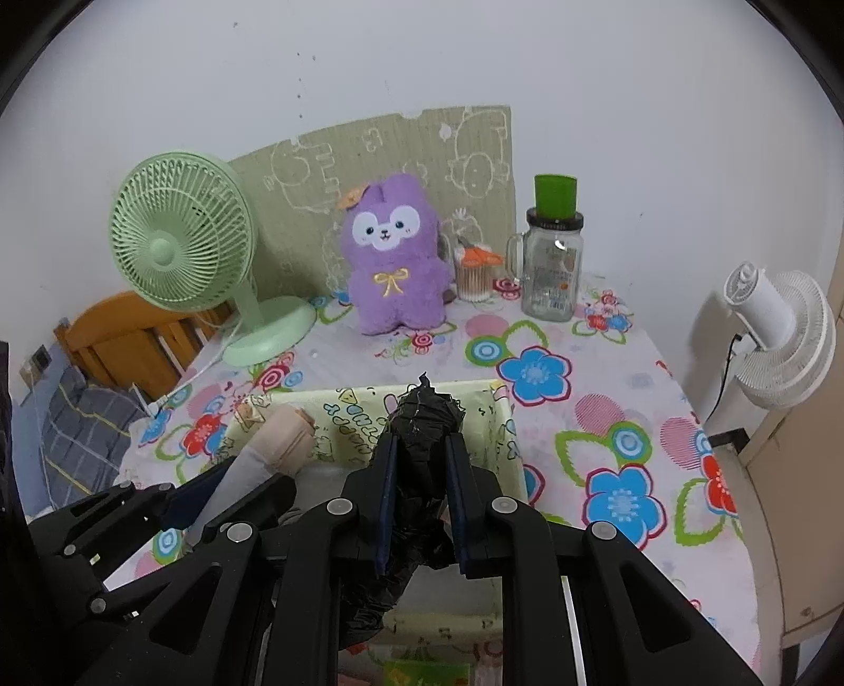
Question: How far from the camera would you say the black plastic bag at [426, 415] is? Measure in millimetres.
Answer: Roughly 121 mm

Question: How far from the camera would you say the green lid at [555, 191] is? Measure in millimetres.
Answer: Roughly 306 mm

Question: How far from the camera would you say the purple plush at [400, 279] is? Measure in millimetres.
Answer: Roughly 392 mm

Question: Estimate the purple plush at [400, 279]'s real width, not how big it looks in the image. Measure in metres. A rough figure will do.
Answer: Roughly 0.12 m

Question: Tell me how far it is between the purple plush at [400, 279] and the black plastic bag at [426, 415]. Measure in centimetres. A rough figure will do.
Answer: Roughly 30 cm

